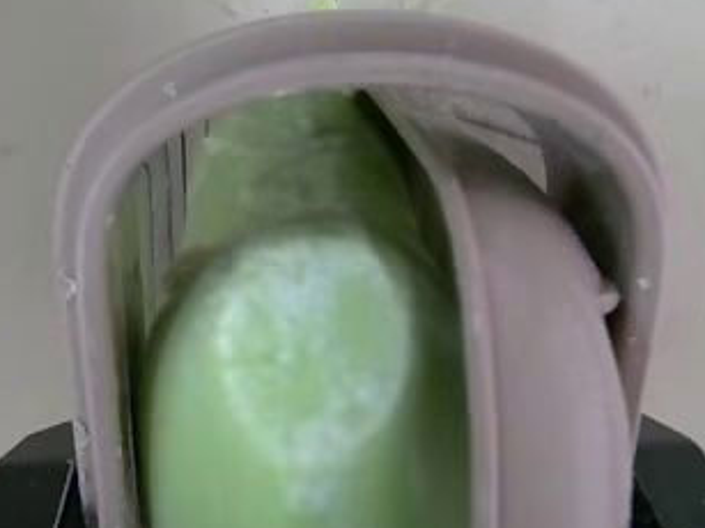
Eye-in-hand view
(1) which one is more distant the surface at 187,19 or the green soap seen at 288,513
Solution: the surface at 187,19
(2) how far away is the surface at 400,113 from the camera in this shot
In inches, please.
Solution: ~2.8 inches
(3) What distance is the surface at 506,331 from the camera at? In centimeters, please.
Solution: ~5.8 centimeters
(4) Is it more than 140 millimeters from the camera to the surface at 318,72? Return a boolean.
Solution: false
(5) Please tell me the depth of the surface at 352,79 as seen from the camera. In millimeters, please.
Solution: ~63 millimeters
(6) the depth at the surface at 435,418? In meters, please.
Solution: ~0.059 meters
